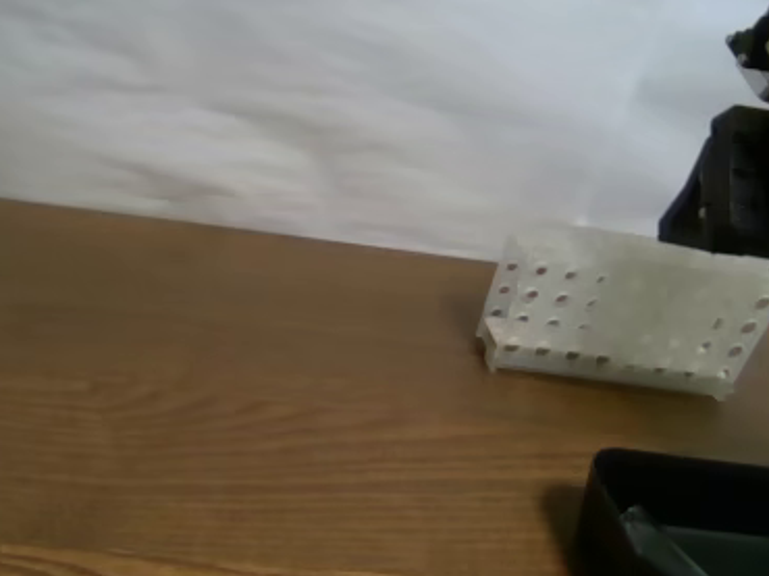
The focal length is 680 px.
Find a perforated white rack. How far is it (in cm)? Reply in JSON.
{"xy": [618, 308], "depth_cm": 46.5}
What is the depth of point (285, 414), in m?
0.408
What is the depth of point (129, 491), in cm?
33.8
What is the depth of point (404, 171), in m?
0.602
